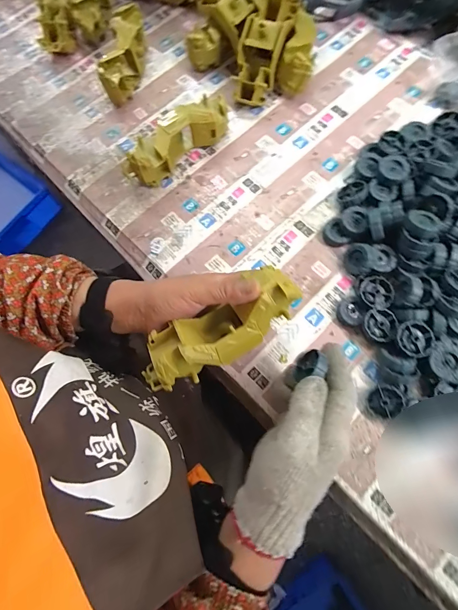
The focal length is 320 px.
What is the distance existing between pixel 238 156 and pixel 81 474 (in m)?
0.449

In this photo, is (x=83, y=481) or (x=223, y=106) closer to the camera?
(x=83, y=481)

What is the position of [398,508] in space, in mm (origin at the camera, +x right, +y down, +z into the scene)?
(187, 225, 358)

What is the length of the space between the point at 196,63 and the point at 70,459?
0.594 m

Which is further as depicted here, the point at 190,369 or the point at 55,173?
the point at 55,173

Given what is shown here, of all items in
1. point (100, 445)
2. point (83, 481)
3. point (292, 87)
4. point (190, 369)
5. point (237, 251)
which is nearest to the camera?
point (83, 481)

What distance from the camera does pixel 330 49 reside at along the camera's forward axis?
0.546 meters

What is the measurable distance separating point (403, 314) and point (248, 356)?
0.622 ft

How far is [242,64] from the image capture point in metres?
0.485

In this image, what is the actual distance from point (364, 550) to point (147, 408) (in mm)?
942

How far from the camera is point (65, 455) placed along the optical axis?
0.244 m

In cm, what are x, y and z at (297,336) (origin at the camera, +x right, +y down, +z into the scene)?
(8.7, 4.0, 41.1)

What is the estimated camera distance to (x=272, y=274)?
0.323m

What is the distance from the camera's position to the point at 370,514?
1.162 ft

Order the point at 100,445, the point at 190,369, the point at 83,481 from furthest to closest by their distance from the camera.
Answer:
the point at 190,369 → the point at 100,445 → the point at 83,481

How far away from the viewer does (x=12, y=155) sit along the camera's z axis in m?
1.445

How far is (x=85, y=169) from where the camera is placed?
0.499 metres

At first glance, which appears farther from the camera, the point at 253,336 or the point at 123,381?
the point at 123,381

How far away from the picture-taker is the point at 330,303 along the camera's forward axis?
0.418 m

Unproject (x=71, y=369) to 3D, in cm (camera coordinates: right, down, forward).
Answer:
(-14.0, 5.7, 28.7)

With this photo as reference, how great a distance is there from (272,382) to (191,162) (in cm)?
34.4

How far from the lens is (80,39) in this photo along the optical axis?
0.583 m

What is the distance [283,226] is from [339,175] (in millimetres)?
117
